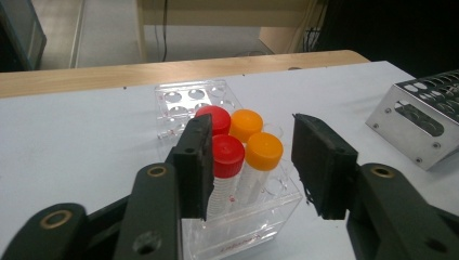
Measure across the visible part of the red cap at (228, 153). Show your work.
Actual size: about 2.0 cm
Edges: (228, 135), (228, 177)
Size in the image = 177 - 135 = 42 px
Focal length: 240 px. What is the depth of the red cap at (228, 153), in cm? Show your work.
Depth = focal length * actual size / size in the image = 240 * 2.0 / 42 = 11.4 cm
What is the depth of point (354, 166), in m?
0.078
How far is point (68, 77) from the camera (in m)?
0.378
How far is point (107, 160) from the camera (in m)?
0.251
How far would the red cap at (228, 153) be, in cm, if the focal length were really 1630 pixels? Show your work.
Depth = focal length * actual size / size in the image = 1630 * 2.0 / 42 = 77.6 cm
